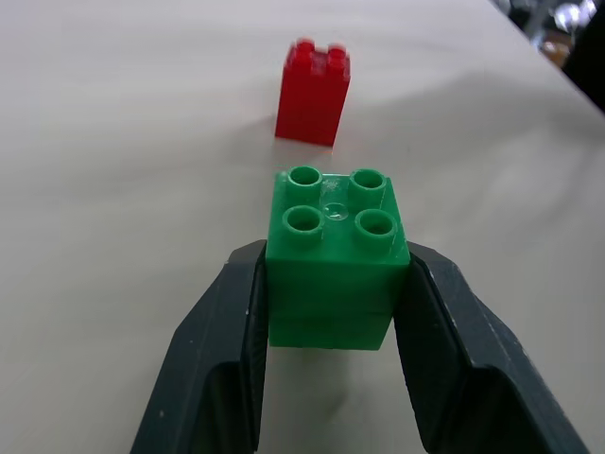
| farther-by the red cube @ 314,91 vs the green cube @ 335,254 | 9.8 centimetres |
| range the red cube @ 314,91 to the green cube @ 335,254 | 12.2 centimetres |
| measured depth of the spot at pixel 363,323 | 9.6 centimetres |
